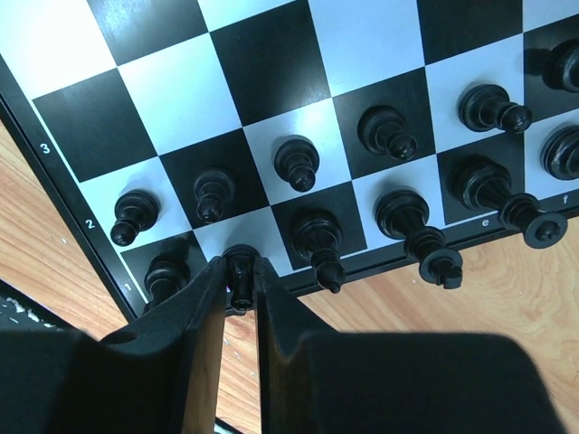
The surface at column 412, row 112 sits 13.7 cm from the camera.
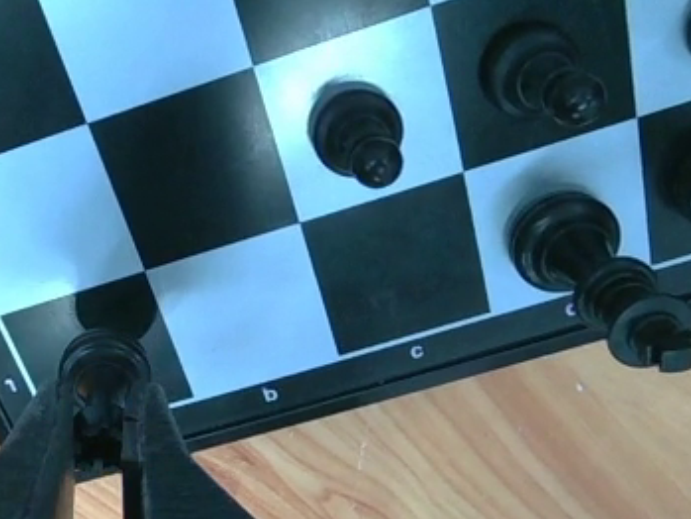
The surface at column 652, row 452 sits 23.0 cm from the camera.
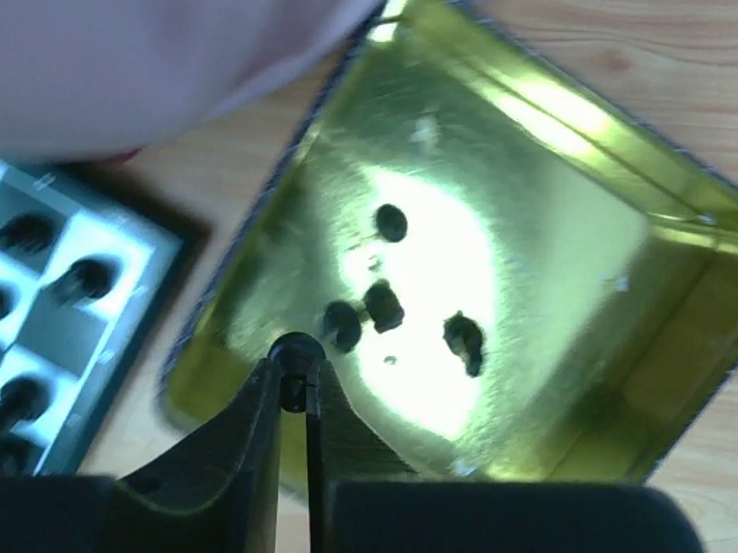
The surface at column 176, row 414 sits 20.9 cm from the camera.
